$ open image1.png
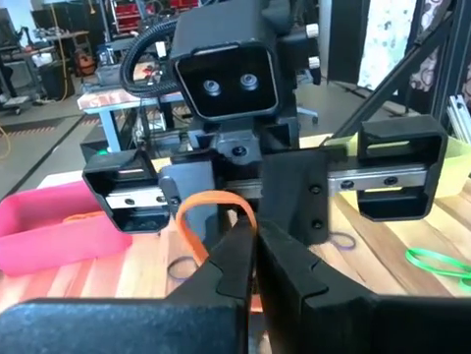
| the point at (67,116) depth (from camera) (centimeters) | 448.2 |
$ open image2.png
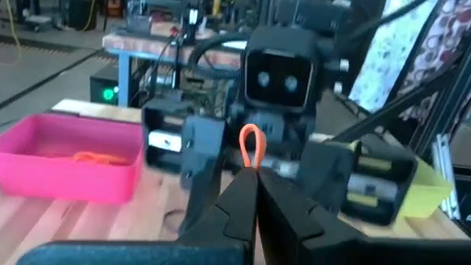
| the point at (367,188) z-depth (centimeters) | 18.8 |
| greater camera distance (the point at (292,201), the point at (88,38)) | point at (88,38) |
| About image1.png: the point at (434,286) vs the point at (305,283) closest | point at (305,283) |
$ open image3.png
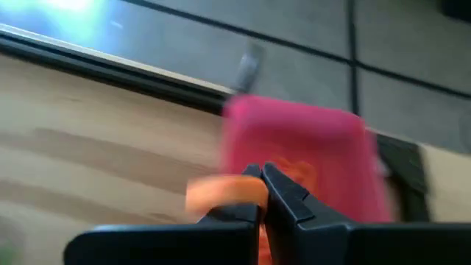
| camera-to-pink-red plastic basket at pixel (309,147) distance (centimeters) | 23.9 |
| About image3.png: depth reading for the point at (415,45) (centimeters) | 202.0 |
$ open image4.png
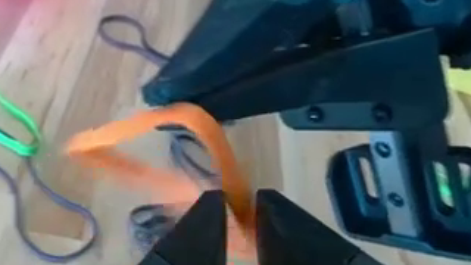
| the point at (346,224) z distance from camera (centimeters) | 19.5 |
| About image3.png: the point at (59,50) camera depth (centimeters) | 25.9 |
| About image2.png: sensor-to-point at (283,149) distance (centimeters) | 20.1 |
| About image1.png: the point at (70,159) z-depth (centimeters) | 307.9 |
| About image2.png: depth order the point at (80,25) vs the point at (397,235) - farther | point at (80,25) |
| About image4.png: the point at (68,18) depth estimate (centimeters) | 39.7 |
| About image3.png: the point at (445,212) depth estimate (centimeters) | 25.7 |
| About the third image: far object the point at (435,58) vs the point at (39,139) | point at (435,58) |
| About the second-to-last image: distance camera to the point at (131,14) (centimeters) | 157.8 |
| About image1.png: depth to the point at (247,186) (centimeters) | 16.7 |
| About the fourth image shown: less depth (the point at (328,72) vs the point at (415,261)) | point at (328,72) |
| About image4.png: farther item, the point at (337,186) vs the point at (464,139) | point at (464,139) |
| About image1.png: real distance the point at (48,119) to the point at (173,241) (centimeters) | 489.6 |
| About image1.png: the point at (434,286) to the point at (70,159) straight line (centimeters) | 331.1 |
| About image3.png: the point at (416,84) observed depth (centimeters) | 174.8 |
